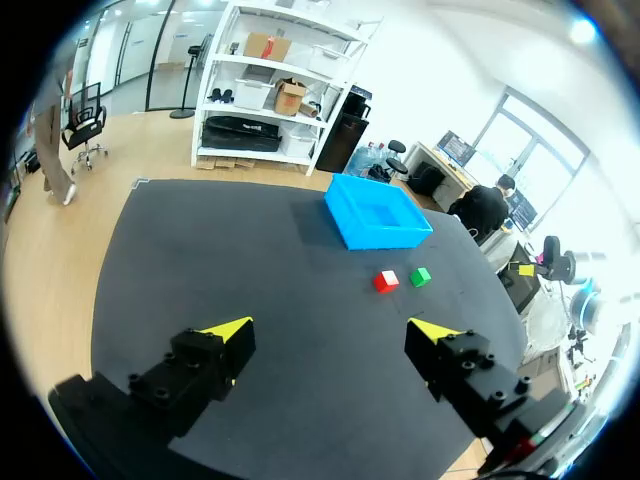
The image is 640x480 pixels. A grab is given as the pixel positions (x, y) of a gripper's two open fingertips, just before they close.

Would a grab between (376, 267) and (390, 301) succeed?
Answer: Yes

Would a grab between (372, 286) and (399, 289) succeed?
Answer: Yes

